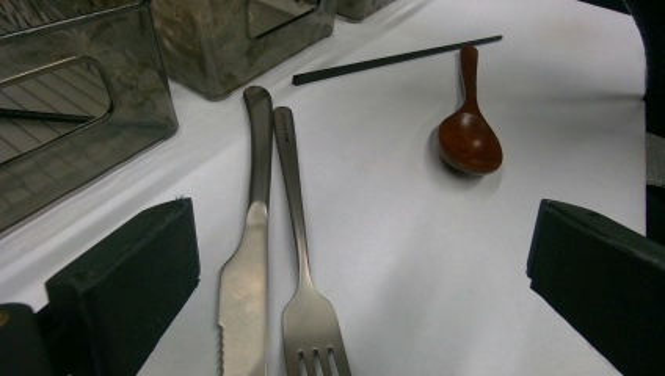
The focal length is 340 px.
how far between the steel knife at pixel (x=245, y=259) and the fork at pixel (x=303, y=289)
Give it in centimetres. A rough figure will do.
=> Roughly 3 centimetres
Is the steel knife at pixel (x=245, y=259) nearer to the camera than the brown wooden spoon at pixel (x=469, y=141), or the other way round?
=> The steel knife
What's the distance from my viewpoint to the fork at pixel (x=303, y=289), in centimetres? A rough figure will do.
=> Roughly 15 centimetres
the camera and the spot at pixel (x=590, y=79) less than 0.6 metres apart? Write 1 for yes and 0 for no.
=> 1
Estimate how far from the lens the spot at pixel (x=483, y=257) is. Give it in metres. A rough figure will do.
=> Roughly 0.18 metres
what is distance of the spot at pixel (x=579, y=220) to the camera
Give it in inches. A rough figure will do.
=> Roughly 3 inches
